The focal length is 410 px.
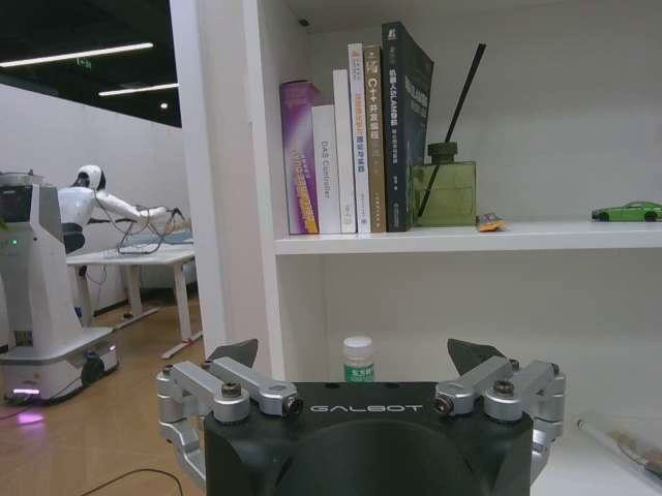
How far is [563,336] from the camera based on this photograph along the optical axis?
68.9 cm

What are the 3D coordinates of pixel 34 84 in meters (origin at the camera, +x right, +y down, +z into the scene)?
(-4.319, -2.438, 5.886)

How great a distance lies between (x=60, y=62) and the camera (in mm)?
6172

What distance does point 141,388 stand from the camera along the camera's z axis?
8.213 feet

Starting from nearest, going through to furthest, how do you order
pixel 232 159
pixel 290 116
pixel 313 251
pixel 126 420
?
pixel 313 251 < pixel 290 116 < pixel 232 159 < pixel 126 420

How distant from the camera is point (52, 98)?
12.103ft

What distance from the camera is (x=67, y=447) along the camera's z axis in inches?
76.35

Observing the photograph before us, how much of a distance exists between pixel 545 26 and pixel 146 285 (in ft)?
14.99

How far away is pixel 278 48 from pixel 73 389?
2.62m

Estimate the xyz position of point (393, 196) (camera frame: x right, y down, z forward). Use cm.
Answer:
(7.9, -7.2, 52.7)

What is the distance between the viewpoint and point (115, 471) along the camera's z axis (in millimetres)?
1752

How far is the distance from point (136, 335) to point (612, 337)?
11.725 feet

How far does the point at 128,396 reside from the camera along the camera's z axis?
7.901 ft

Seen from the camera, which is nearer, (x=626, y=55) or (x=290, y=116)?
(x=290, y=116)

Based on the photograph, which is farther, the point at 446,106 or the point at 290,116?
the point at 446,106

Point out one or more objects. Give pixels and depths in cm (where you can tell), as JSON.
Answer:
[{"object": "green toy car", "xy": [626, 212], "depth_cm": 51.7}, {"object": "small clear bottle", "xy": [358, 358]}, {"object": "diffuser bottle", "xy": [442, 191], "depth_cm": 57.4}]

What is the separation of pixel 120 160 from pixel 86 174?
1786 millimetres

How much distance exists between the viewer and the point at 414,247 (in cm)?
48.2
